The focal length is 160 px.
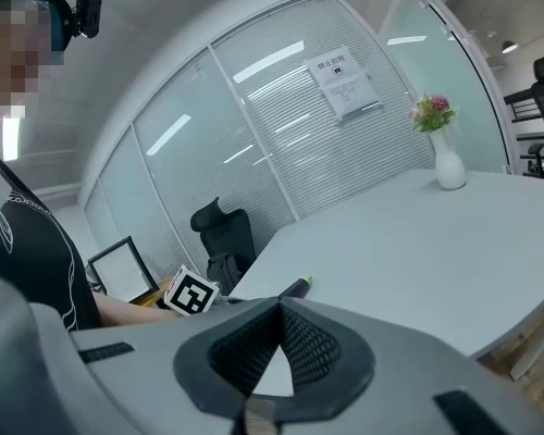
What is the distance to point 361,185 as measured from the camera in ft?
3.267

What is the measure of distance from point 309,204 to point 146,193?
64.22 inches

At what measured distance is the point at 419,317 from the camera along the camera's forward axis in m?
0.159

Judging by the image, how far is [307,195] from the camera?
1109mm

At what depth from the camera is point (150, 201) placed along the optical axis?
59.68 inches

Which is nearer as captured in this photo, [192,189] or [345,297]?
[345,297]

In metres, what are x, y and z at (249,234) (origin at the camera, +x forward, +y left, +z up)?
(1.095, 0.150, -0.113)

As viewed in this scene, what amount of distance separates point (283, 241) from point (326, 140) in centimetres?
71.7

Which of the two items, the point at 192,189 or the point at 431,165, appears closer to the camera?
the point at 431,165

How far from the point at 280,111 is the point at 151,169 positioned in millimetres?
1326

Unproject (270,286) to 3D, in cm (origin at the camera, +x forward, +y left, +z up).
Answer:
(48.3, 0.7, -21.2)

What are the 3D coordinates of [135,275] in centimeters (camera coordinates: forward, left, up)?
(102.5, 104.2, -43.3)

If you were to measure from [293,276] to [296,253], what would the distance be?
6.15 inches

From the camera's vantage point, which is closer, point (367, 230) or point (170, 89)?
point (367, 230)

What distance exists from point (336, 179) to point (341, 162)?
120 millimetres

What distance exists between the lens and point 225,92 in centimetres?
107.6

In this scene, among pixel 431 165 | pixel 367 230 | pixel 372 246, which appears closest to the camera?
pixel 372 246

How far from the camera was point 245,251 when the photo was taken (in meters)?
1.116

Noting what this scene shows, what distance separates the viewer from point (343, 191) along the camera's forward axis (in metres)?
1.039

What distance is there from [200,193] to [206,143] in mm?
409

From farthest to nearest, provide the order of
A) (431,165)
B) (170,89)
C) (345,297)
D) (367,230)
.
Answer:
(170,89), (431,165), (367,230), (345,297)

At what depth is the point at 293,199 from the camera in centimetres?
114.0

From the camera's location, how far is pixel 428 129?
35.3 cm
